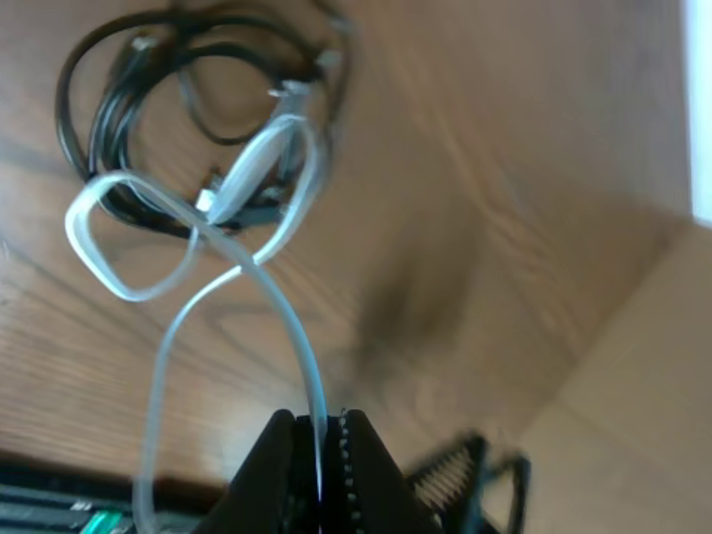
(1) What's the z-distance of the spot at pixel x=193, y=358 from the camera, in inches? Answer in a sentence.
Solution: Seen from the camera, the spot at pixel x=193, y=358 lies at a depth of 14.4 inches.
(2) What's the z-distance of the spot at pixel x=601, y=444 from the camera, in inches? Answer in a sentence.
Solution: Seen from the camera, the spot at pixel x=601, y=444 lies at a depth of 31.8 inches.
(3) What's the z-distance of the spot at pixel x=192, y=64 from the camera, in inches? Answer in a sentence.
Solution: Seen from the camera, the spot at pixel x=192, y=64 lies at a depth of 10.7 inches.
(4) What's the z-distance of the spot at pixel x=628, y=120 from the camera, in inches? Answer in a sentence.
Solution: Seen from the camera, the spot at pixel x=628, y=120 lies at a depth of 23.7 inches.
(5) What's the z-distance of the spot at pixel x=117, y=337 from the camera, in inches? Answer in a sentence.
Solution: Seen from the camera, the spot at pixel x=117, y=337 lies at a depth of 12.5 inches.
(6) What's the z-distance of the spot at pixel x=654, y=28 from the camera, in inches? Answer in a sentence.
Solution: Seen from the camera, the spot at pixel x=654, y=28 lies at a depth of 21.5 inches.
